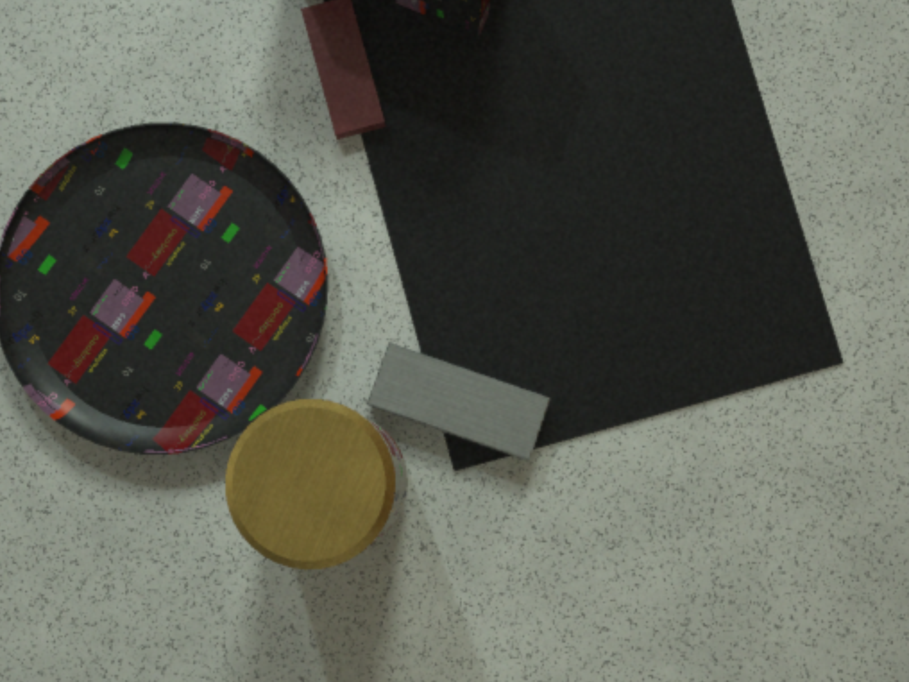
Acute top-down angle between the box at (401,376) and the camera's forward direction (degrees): 70
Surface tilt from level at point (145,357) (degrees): 0
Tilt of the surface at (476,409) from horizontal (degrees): 0
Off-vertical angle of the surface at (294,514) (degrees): 90
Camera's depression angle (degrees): 82
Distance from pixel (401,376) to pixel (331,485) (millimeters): 113
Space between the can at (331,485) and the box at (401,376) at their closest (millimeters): 7
